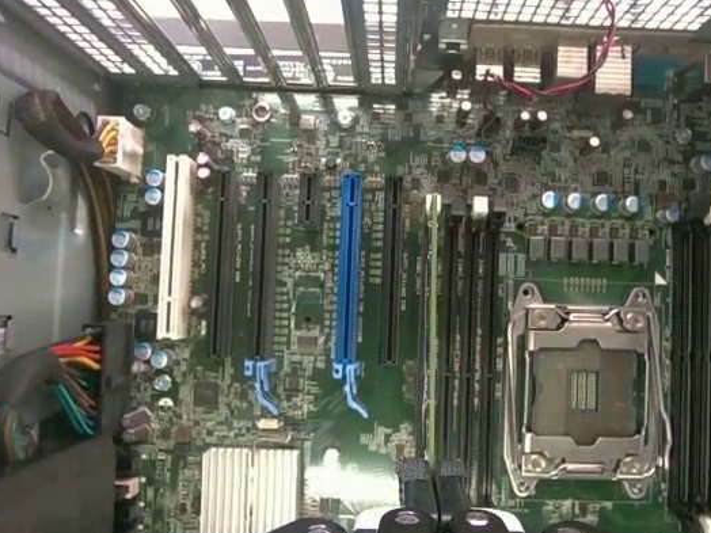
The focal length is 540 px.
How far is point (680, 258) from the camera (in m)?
0.262
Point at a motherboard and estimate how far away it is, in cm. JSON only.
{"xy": [365, 284], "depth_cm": 26.2}
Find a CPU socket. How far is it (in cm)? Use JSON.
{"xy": [585, 412], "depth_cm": 25.8}
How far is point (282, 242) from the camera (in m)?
0.261
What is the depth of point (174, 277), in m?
0.245
